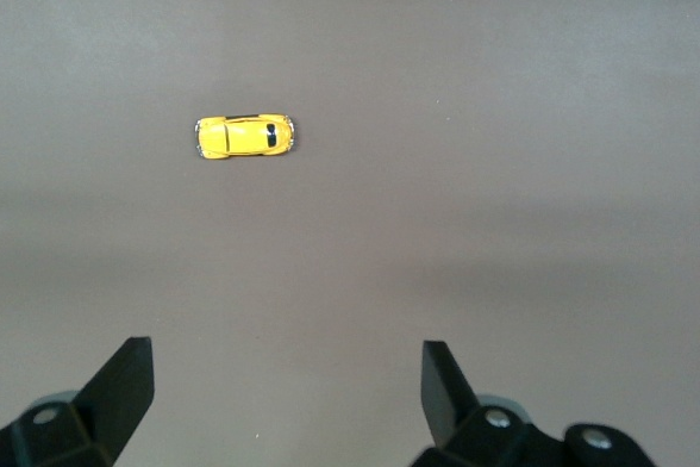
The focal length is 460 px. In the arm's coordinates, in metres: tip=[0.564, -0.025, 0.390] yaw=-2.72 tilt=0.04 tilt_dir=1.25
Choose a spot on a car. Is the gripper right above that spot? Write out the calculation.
Car: pixel (245, 135)
Where the gripper would land: (319, 184)
Error right in the image ≈ -0.080 m
Error up in the image ≈ 0.060 m
Image right, in the arm's axes = (cos(yaw), sin(yaw)) = (cos(-2.72), sin(-2.72)) = (-0.912, -0.409)
Image up, in the arm's axes = (-sin(yaw), cos(yaw)) = (0.409, -0.912)
Move = error right × image right + error up × image up = -0.080 × (-0.912, -0.409) + 0.060 × (0.409, -0.912) = (0.098, -0.022) m
Target = tip + move = (0.564, -0.025) + (0.098, -0.022) = (0.662, -0.047) m
Distance to move = √(0.098² + (-0.022)²) = 0.100 m
Lined up (within 0.02 m)? 0.100 ≥ 0.02, so no
